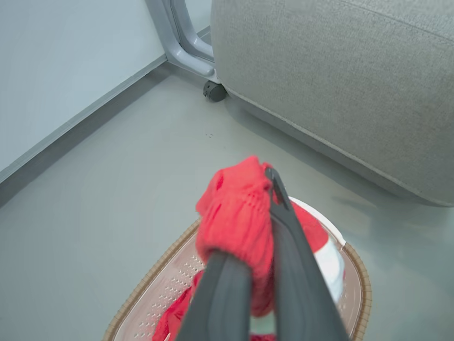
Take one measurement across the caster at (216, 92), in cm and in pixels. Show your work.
Actual size ≈ 6.3 cm
Endpoints: (204, 86), (225, 97)
Apparent size = √((225 - 204)² + (97 - 86)²) = 24 px
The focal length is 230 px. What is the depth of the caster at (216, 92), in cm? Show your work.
Depth = focal length · actual size / apparent size = 230 · 6.3 / 24 = 60.4 cm
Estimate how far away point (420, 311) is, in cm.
38.4
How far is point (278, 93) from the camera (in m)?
0.415
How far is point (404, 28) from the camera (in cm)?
26.1
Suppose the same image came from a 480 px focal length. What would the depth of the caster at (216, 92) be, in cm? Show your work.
Depth = focal length · actual size / apparent size = 480 · 6.3 / 24 = 126.0 cm
